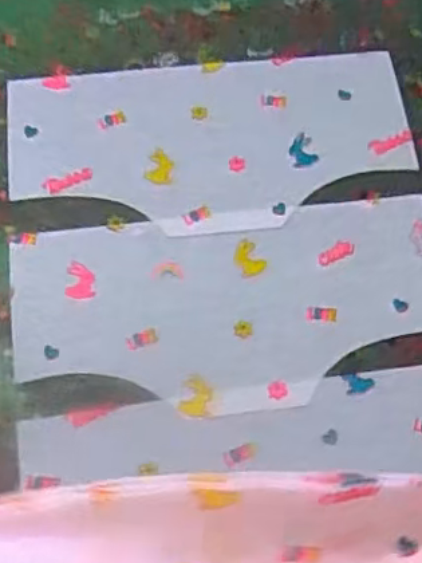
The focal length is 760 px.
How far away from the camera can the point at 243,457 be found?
48.8 cm

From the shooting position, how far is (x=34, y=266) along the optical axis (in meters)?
0.549

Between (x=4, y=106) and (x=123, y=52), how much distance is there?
107 mm

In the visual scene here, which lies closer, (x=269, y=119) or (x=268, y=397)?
(x=268, y=397)

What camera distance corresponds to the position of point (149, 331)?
527 mm

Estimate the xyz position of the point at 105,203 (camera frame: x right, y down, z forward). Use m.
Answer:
(-0.078, -0.057, 0.575)

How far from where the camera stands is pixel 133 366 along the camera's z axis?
0.517 metres

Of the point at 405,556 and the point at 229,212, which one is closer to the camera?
the point at 405,556

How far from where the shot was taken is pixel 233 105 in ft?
2.037

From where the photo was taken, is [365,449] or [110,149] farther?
[110,149]

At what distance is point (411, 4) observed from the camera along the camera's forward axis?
26.28 inches

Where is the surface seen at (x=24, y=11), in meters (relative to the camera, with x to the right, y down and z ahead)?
(-0.154, -0.221, 0.664)

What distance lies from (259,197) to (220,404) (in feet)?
0.545

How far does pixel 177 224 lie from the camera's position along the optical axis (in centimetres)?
56.8

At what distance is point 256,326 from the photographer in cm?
53.2

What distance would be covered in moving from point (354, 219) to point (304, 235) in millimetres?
39

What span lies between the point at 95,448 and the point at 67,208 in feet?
0.602

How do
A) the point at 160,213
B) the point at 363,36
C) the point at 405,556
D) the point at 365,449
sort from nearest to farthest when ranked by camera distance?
the point at 405,556 → the point at 365,449 → the point at 160,213 → the point at 363,36

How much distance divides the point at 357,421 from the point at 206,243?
0.169m

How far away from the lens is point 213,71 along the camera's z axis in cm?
63.8

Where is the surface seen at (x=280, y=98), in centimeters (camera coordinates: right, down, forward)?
(5.5, -14.3, 62.3)

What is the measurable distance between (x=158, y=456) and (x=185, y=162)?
0.229 metres

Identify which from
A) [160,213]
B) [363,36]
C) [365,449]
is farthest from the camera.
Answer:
[363,36]
